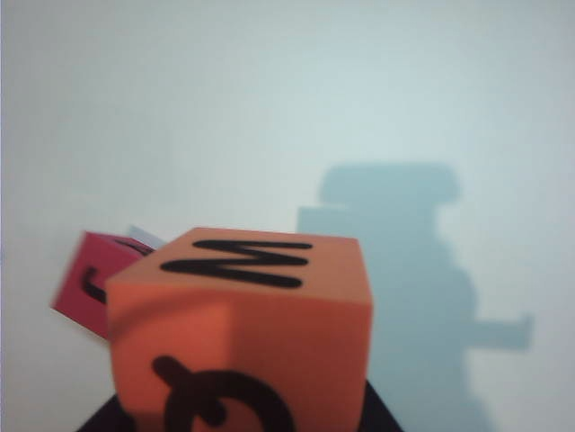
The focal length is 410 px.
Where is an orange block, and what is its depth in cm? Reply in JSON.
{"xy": [238, 328], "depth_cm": 7.7}
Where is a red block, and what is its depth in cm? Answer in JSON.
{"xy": [102, 256], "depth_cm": 24.8}
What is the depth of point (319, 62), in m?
0.287
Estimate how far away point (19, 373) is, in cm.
29.6
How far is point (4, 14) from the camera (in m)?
0.333
